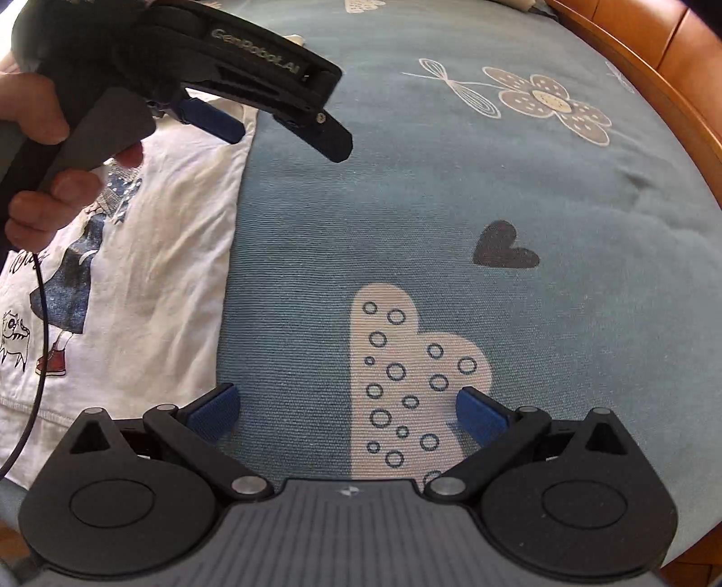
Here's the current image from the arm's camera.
Between the spot at pixel (x=385, y=317) and the spot at pixel (x=511, y=102), the nearer to the camera turns out to be the spot at pixel (x=385, y=317).
Taking depth into account, the spot at pixel (x=369, y=105) and the spot at pixel (x=578, y=252) are 19.2 centimetres apart.
Judging by eye, the spot at pixel (x=610, y=294) is 16.3 centimetres from the camera.
Measured from the camera, the spot at pixel (x=409, y=102) is 24.0 centimetres away.
The z-distance from the camera to the spot at pixel (x=578, y=252) is 17.5 centimetres.
The vector from the spot at pixel (x=409, y=102) to the spot at pixel (x=535, y=109) has a length of 13.6 centimetres.
